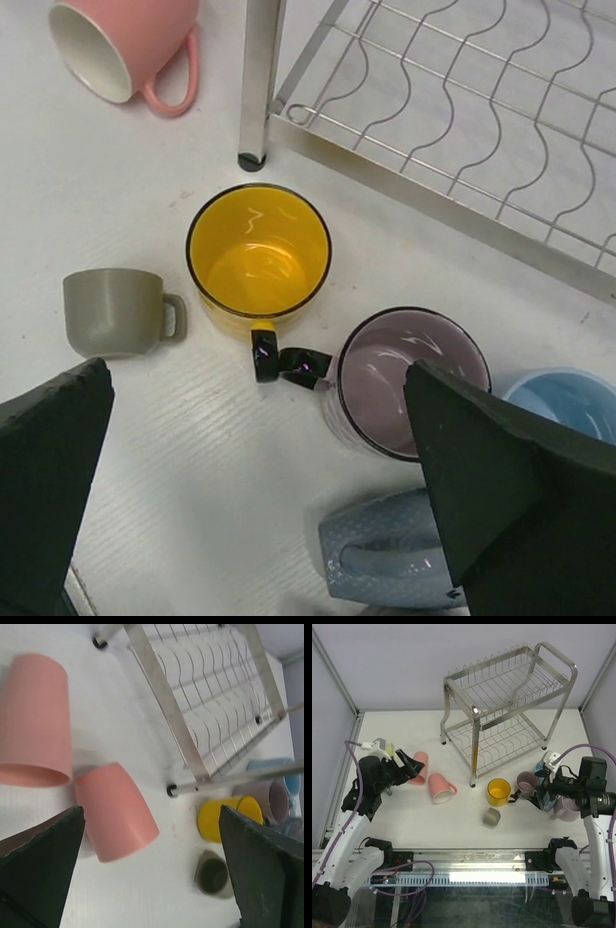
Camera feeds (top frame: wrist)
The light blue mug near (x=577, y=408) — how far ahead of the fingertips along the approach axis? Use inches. 2.5in
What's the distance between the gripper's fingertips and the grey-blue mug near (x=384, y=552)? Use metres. 0.181m
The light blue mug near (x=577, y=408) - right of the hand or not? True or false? true
